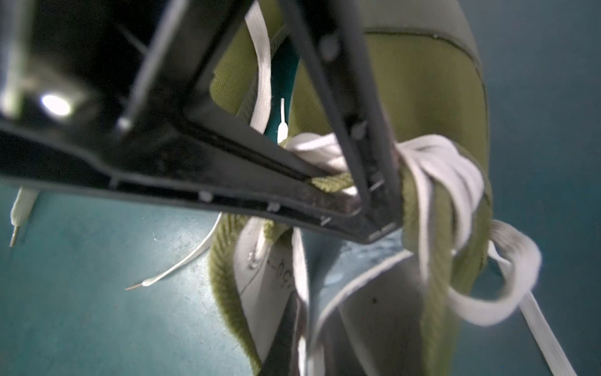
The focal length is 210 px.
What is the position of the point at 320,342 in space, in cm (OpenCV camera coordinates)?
(0.5, 4.8, 6.8)

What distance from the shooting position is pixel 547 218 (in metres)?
0.142

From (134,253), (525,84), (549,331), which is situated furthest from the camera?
(134,253)

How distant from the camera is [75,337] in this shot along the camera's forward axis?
18.0cm

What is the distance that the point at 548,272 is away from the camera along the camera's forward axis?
13.8 centimetres

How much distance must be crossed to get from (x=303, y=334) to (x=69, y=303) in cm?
24.0

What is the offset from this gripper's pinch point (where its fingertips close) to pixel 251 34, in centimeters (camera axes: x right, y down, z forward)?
(-3.5, -14.3, 4.3)

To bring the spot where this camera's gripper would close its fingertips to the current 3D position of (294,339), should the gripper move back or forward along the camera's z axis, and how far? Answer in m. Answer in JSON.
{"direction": "back", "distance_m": 0.033}

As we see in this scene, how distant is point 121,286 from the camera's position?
180 mm

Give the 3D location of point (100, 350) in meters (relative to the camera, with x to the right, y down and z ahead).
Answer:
(-0.169, 0.128, 0.175)

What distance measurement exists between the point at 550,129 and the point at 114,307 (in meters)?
0.364

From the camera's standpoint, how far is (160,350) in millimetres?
168

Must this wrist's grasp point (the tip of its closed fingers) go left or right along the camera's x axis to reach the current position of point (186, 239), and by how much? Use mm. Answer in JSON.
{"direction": "left", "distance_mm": 100}

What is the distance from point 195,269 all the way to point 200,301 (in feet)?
0.075

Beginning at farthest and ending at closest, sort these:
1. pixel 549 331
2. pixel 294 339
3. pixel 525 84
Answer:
pixel 525 84 > pixel 549 331 > pixel 294 339

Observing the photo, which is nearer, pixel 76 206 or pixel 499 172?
pixel 499 172

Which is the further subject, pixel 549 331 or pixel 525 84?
pixel 525 84

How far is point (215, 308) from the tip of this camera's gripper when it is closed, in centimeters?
10.7

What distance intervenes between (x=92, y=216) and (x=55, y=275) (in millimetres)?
58

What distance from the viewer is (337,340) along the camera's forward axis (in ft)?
0.199

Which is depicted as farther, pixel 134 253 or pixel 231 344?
pixel 134 253

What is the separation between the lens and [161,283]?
17.5cm

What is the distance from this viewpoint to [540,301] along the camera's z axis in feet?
0.447

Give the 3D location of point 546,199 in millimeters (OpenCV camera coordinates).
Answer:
(167, 9, 144)

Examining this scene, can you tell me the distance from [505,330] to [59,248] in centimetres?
36.4

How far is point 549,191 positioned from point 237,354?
24.8 centimetres

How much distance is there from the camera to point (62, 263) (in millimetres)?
192
